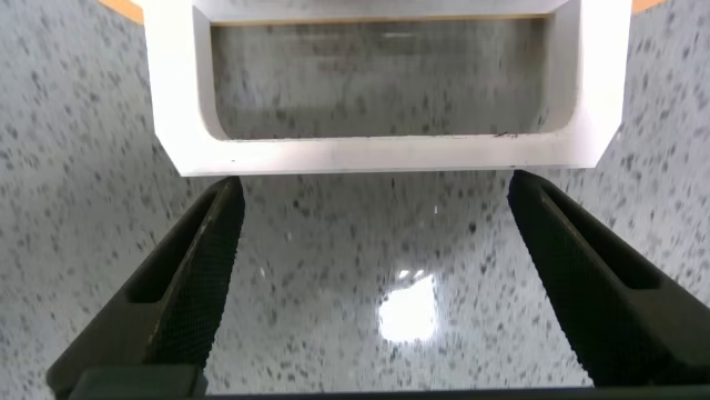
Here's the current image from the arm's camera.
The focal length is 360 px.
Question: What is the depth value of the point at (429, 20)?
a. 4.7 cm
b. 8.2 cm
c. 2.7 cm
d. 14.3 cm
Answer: d. 14.3 cm

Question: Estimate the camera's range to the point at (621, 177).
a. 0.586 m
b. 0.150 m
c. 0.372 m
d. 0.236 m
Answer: b. 0.150 m

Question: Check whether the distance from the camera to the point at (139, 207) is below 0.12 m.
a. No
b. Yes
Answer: a. No

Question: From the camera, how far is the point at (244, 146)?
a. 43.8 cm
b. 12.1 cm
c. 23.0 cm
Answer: b. 12.1 cm

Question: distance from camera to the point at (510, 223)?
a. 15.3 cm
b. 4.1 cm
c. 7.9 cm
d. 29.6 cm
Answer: a. 15.3 cm

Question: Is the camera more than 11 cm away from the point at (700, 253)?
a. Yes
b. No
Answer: a. Yes

